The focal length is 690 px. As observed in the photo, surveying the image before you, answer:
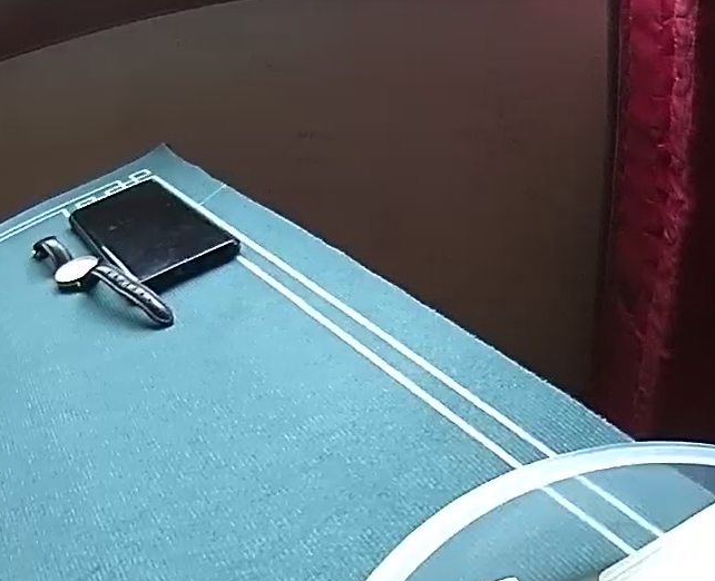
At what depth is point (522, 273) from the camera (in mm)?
806

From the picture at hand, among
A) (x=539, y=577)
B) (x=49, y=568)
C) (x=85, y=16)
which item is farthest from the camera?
(x=85, y=16)

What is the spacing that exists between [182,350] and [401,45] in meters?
0.457

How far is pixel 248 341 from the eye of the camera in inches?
13.71

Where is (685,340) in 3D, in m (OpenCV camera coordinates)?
(0.272, 0.034, 0.525)

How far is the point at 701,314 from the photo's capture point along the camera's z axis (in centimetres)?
50.8

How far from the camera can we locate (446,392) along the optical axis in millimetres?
299

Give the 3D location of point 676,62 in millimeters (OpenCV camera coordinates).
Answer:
(226, -182, 455)

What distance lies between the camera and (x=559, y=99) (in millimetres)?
702

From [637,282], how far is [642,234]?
0.155 feet

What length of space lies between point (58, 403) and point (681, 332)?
18.35 inches

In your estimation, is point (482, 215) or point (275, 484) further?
point (482, 215)

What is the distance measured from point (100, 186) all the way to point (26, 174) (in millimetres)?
255

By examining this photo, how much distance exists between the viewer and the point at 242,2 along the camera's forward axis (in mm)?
661

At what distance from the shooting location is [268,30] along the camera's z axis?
0.677m

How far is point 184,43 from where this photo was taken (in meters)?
0.681

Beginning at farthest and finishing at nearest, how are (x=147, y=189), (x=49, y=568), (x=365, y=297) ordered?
1. (x=147, y=189)
2. (x=365, y=297)
3. (x=49, y=568)

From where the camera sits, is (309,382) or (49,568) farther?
(309,382)

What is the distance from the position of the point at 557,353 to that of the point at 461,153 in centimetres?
30.1

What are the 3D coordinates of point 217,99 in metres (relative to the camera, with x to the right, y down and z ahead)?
(-0.153, -0.209, 0.711)

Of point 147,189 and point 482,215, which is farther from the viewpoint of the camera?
point 482,215

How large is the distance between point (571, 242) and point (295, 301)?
1.645 ft

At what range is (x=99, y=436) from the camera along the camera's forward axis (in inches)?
11.81
